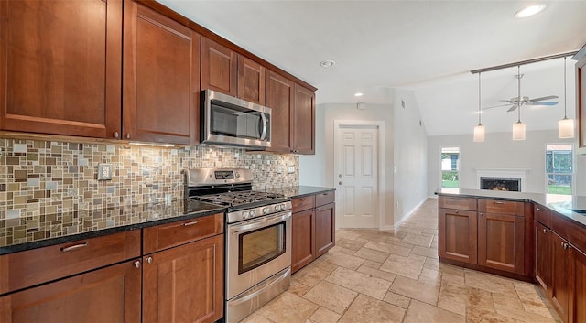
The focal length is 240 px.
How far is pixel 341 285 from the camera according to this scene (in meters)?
2.52

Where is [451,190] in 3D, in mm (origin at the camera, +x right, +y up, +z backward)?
(2121, -391, -3199)

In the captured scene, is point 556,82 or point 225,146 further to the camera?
point 556,82

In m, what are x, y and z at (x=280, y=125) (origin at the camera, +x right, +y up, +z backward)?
(-0.15, 0.42, -2.83)

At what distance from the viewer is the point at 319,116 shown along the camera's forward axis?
15.5 ft

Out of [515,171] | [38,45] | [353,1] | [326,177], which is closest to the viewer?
[38,45]

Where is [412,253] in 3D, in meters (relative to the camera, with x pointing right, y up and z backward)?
(1.69, -1.31, -3.39)

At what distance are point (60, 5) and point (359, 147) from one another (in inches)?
169

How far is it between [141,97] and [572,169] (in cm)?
957

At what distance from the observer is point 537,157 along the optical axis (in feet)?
22.3

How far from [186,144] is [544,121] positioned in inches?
346

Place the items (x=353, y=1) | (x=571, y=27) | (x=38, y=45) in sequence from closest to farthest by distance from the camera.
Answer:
1. (x=38, y=45)
2. (x=353, y=1)
3. (x=571, y=27)

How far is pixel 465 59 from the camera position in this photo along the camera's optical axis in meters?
2.66

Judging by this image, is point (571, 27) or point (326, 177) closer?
point (571, 27)

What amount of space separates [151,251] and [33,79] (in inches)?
42.9

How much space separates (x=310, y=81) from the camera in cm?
337

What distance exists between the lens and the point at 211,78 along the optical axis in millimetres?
2062

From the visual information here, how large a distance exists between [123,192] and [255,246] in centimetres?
113

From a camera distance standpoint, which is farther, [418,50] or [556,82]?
[556,82]

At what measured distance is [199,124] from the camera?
198 centimetres

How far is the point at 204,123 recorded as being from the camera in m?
1.97

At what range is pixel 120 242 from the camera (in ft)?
4.25

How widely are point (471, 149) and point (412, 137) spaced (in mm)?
3234
